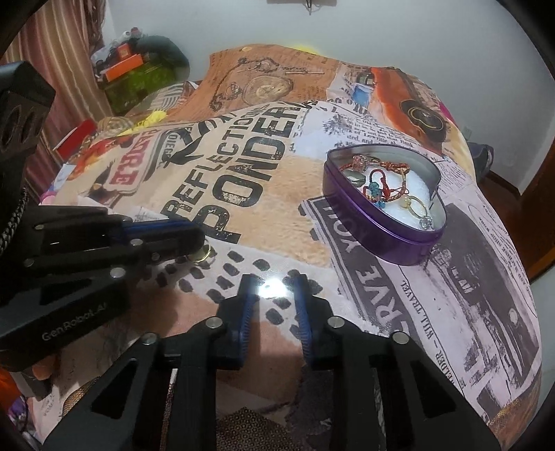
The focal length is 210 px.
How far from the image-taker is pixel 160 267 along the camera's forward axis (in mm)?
130

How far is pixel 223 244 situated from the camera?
0.144 m

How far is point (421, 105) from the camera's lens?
1.334 feet

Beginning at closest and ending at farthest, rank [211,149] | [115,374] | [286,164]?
[115,374]
[286,164]
[211,149]

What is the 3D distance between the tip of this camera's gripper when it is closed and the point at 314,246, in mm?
39

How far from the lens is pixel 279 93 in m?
0.432

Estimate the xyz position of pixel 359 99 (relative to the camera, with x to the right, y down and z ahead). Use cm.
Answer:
(21.6, -31.3, 41.4)

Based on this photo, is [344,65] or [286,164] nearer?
[286,164]

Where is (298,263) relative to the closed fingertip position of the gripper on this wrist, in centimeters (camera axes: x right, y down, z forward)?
(1.6, -1.6, 0.1)

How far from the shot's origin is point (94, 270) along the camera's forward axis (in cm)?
6.8

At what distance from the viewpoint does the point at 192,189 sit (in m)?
0.173

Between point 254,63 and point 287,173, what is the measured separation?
50.0 cm

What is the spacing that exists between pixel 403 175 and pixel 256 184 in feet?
0.401

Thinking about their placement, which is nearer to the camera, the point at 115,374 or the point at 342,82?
the point at 115,374

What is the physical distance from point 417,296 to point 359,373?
0.082 m

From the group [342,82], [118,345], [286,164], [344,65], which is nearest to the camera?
[118,345]

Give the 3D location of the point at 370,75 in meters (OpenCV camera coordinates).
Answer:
(0.326, -0.498, 0.499)

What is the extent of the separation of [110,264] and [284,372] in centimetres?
9.7

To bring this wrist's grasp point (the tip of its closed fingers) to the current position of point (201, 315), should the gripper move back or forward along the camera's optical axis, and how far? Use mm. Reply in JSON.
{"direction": "back", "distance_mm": 19}

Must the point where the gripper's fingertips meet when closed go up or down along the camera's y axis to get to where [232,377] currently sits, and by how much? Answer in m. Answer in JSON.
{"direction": "down", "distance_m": 0.037}

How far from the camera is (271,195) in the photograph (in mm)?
169

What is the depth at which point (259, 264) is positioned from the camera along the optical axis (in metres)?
0.132

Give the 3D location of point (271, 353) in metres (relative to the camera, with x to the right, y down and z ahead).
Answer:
(0.001, 0.063, 0.096)

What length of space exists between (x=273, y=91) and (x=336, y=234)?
0.459 m

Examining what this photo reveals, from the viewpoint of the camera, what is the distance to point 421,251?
110 mm

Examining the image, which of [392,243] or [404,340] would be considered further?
[392,243]
